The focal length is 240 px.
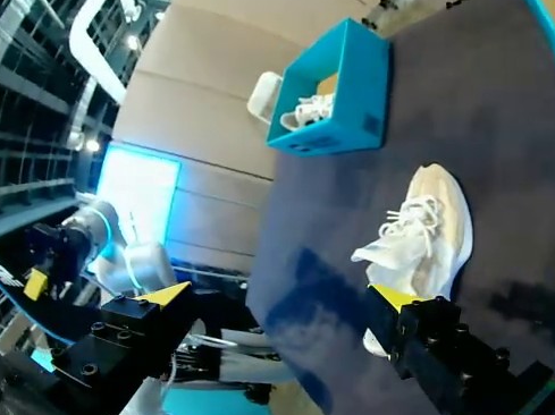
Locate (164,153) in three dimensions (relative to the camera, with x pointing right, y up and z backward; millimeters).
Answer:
(-954, 446, -1811)

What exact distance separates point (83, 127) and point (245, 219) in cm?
543.2

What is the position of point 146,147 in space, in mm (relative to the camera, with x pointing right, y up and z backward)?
(-1098, 492, -1750)

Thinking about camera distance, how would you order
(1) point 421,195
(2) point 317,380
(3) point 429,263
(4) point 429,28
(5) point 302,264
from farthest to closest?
(5) point 302,264, (2) point 317,380, (4) point 429,28, (1) point 421,195, (3) point 429,263

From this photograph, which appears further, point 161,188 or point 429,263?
point 161,188

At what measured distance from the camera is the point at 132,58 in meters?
4.107

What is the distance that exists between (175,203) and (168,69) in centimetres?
119.2

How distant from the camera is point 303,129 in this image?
1.684 feet

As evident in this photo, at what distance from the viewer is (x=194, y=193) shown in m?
1.970

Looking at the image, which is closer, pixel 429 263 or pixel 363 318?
pixel 429 263

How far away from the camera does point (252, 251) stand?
7.462 feet

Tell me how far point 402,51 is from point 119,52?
6.340 m

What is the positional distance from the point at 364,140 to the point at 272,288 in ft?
1.934

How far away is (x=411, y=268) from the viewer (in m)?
0.242

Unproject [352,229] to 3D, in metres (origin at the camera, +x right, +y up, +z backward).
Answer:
(0.167, -0.050, -0.515)

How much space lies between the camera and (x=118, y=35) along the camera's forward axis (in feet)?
12.221

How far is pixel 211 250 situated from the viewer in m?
2.117

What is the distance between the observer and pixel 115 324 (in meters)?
0.062

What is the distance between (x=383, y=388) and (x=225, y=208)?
6.339ft

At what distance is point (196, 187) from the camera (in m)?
1.969

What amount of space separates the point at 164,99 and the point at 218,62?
0.589 metres

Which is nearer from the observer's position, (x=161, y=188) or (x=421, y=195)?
(x=421, y=195)

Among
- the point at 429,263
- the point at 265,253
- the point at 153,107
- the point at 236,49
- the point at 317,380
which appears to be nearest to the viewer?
the point at 429,263
